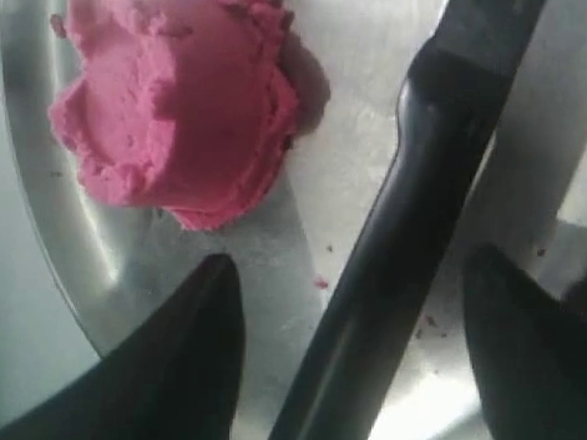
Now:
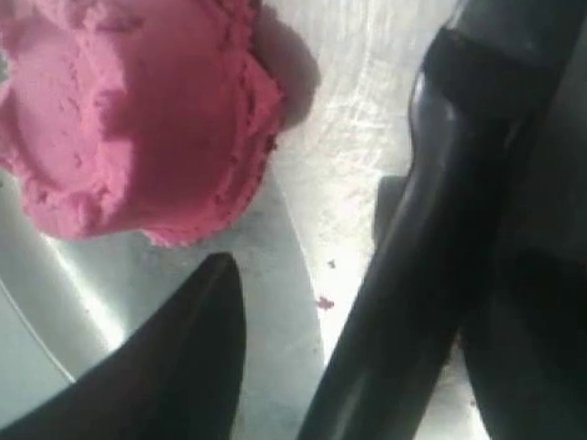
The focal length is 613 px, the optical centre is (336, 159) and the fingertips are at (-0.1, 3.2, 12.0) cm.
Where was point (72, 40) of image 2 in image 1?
[138, 43]
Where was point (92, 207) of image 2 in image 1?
[138, 177]
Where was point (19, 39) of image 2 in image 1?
[95, 42]
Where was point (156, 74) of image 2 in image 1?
[200, 72]
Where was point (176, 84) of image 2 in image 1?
[216, 83]
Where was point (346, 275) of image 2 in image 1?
[339, 259]
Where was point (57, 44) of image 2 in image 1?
[125, 47]
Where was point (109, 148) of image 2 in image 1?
[156, 127]
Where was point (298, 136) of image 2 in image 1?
[310, 138]
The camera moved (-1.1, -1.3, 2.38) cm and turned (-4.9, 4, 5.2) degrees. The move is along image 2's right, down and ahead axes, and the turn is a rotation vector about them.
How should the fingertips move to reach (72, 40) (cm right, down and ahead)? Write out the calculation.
Match in image 1: (138, 43)
Lens distortion: small
Without the rotation = (138, 43) rotated by (4.9, -4, -5.2) degrees = (73, 5)
Shift in y = 5 - 40 = -35 px
Pixels from centre = 5 - 159 = -154 px
Depth = (focal length * move down - pixels from centre * move ahead) / shift = (613 * (-1.3) - (-154) * 2.38) / (-35) = (-796.9 - (-366.52)) / (-35) = -430.38 / (-35) = 12.3 cm
Right of the camera = (x - centre x) * depth / focal length = (72 - 336) * 12.3 / 613 = -5.3 cm
Down from the camera = (y - centre y) * depth / focal length = (40 - 159) * 12.3 / 613 = -2.4 cm
Offset = (right, down, depth) - fingertips = (-5.3, -2.4, 12.3) - (-0.1, 3.2, 12.0) = (-5.2, -5.6, 0.3) cm
Between the fingers? no
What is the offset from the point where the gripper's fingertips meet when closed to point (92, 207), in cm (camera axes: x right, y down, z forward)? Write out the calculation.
Match in image 1: (138, 177)
Lens distortion: small
Without the rotation = (138, 177) rotated by (4.9, -4, -5.2) degrees = (90, 145)
Shift in y = 145 - 207 = -62 px
Pixels from centre = 145 - 159 = -14 px
Depth = (focal length * move down - pixels from centre * move ahead) / shift = (613 * (-1.3) - (-14) * 2.38) / (-62) = (-796.9 - (-33.32)) / (-62) = -763.58 / (-62) = 12.3 cm
Right of the camera = (x - centre x) * depth / focal length = (92 - 336) * 12.3 / 613 = -4.9 cm
Down from the camera = (y - centre y) * depth / focal length = (207 - 159) * 12.3 / 613 = 1.0 cm
Offset = (right, down, depth) - fingertips = (-4.9, 1.0, 12.3) - (-0.1, 3.2, 12.0) = (-4.8, -2.2, 0.3) cm
Between the fingers? no
